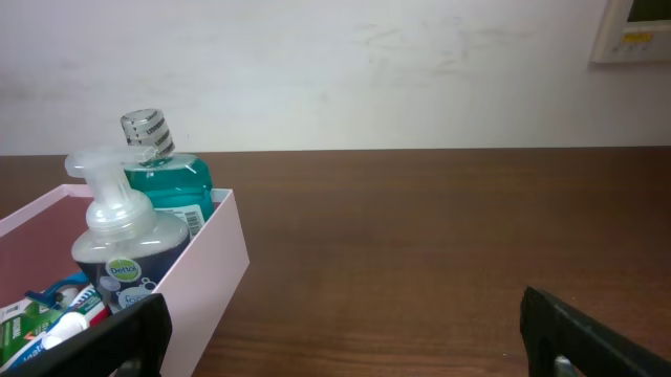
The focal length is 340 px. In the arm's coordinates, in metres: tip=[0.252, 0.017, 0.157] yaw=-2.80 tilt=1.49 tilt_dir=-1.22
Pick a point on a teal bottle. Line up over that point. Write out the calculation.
Teal bottle: pixel (167, 172)
Where the gripper would land: below the image
Error right in the image ≈ -0.137 m
Error up in the image ≈ 0.178 m
Image right, in the arm's axes = (cos(yaw), sin(yaw)) = (cos(-2.80), sin(-2.80)) = (-0.942, -0.335)
Image up, in the arm's axes = (-sin(yaw), cos(yaw)) = (0.335, -0.942)
Move = error right × image right + error up × image up = -0.137 × (-0.942, -0.335) + 0.178 × (0.335, -0.942) = (0.189, -0.122) m
Target = tip + move = (0.252, 0.017) + (0.189, -0.122) = (0.441, -0.105) m
Distance to move = √(0.189² + (-0.122)²) = 0.225 m
Lined up already (within 0.02 m)? 0.225 ≥ 0.02, so no
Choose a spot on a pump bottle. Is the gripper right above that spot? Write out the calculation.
Pump bottle: pixel (120, 246)
Where the gripper would land: below the image
Error right in the image ≈ -0.159 m
Error up in the image ≈ 0.126 m
Image right, in the arm's axes = (cos(yaw), sin(yaw)) = (cos(-2.80), sin(-2.80)) = (-0.942, -0.335)
Image up, in the arm's axes = (-sin(yaw), cos(yaw)) = (0.335, -0.942)
Move = error right × image right + error up × image up = -0.159 × (-0.942, -0.335) + 0.126 × (0.335, -0.942) = (0.192, -0.065) m
Target = tip + move = (0.252, 0.017) + (0.192, -0.065) = (0.444, -0.048) m
Distance to move = √(0.192² + (-0.065)²) = 0.203 m
Lined up (within 0.02 m)? 0.203 ≥ 0.02, so no
